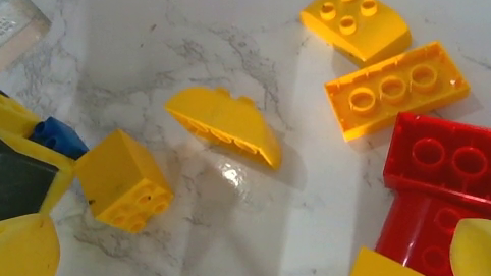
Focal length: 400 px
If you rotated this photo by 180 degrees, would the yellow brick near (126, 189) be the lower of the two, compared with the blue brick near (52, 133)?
No.
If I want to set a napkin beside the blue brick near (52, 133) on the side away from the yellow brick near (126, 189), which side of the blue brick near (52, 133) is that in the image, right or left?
Left.
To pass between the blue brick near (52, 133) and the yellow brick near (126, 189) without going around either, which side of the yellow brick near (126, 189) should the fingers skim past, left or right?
Left.
